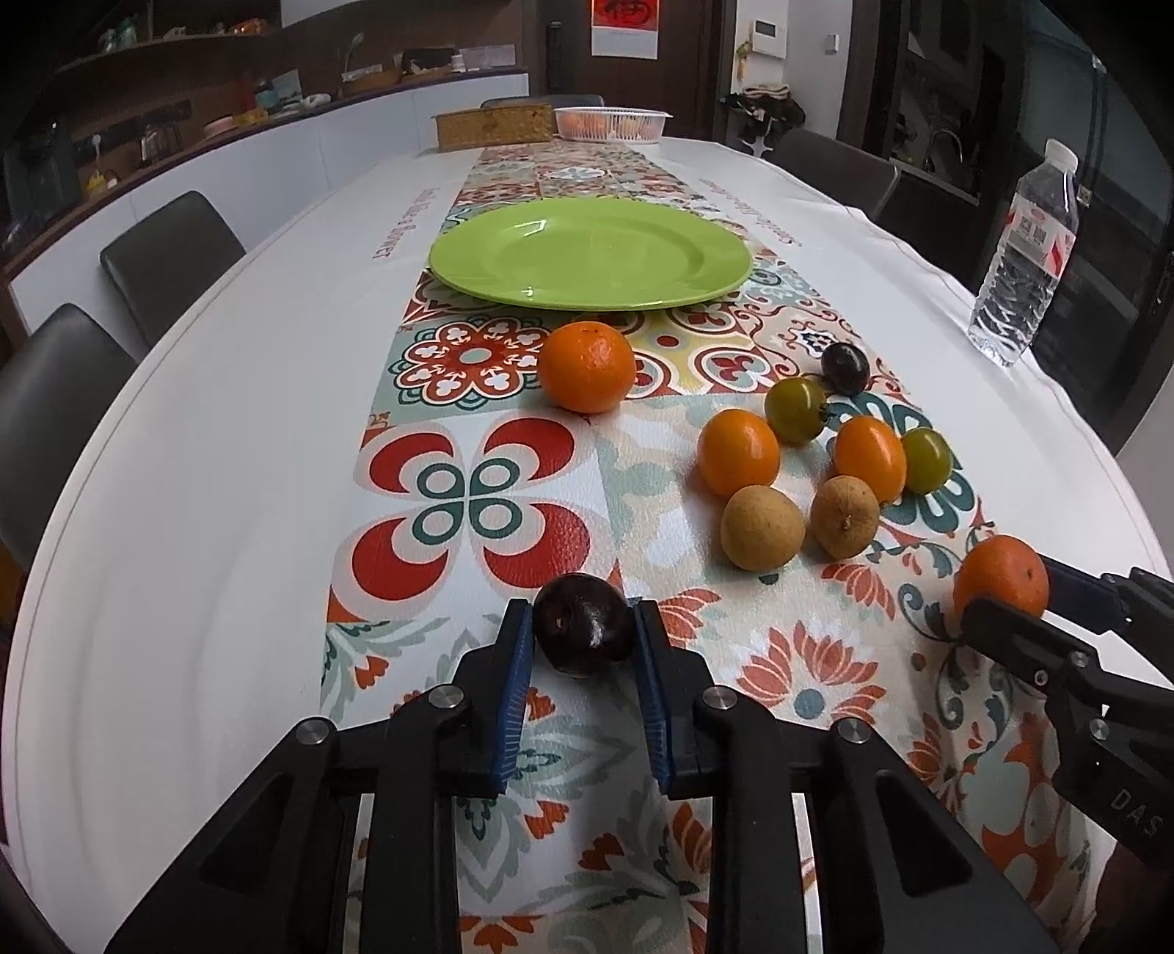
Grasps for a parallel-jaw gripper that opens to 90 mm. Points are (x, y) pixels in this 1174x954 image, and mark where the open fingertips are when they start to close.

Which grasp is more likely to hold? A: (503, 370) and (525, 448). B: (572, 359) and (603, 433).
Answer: B

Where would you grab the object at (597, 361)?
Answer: [[519, 386], [657, 396]]

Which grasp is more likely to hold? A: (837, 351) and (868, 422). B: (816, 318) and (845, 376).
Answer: A

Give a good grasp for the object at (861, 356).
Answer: [[801, 385], [874, 373]]

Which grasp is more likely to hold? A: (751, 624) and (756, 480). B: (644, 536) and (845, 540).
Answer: A

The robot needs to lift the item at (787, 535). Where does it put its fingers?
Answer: [[721, 470], [787, 631]]

